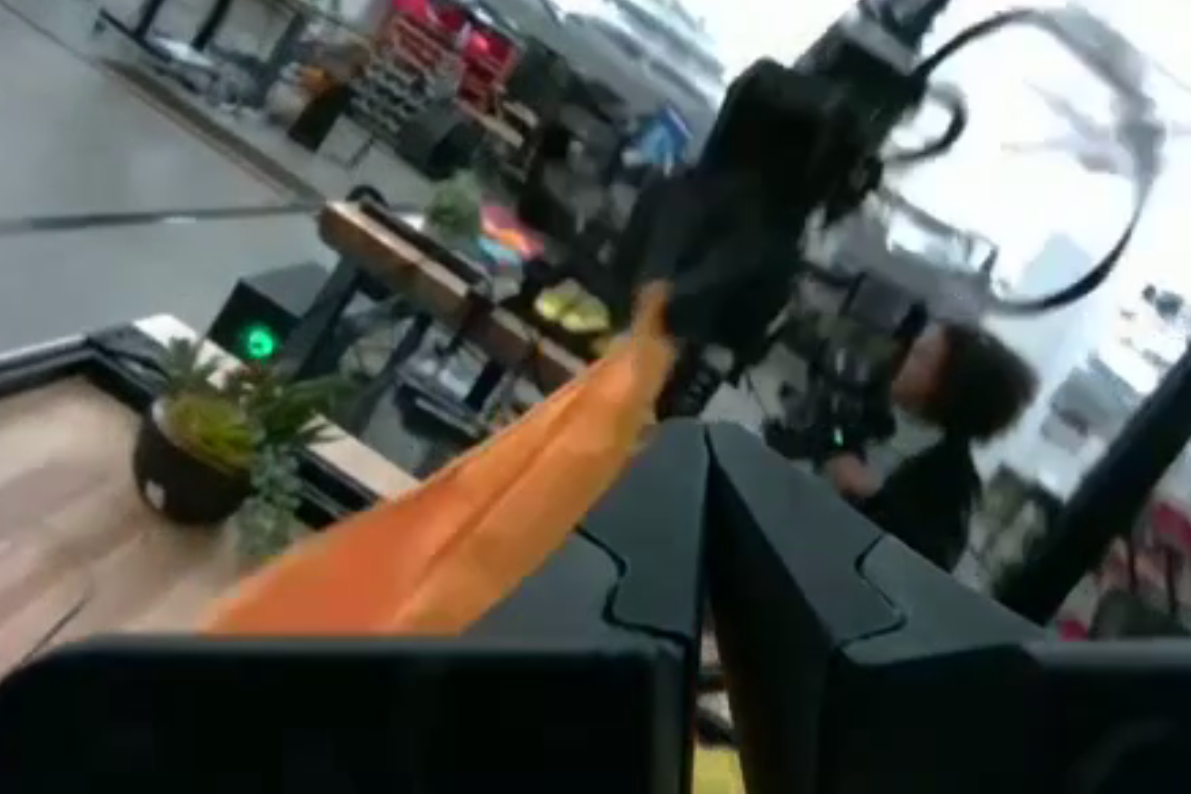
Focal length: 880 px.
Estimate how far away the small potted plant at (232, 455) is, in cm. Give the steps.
Real size: about 11.7 cm
Edge pixels: (216, 523), (254, 364)
Size in pixels = sqrt((254 - 216)^2 + (523 - 364)^2) = 163 px
Depth = focal length * real size / size in pixels = 880 * 11.7 / 163 = 63.2 cm
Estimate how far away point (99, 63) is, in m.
4.643
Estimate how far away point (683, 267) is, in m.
0.396
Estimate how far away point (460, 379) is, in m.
3.058
